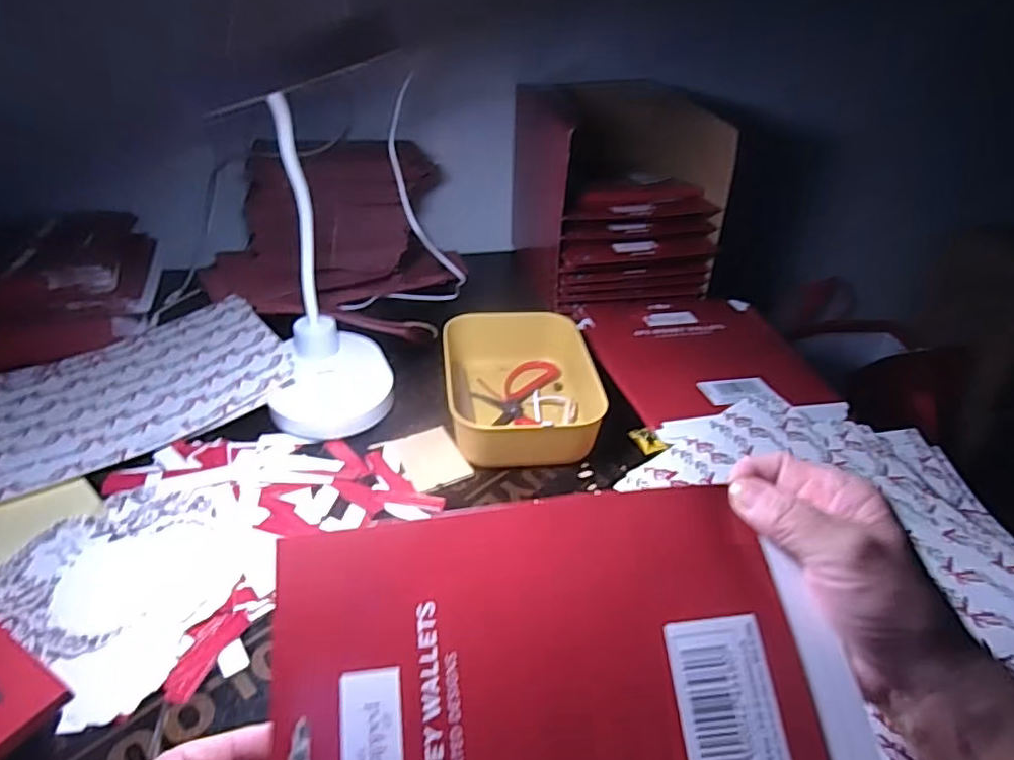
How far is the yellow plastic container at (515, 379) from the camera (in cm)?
60.8
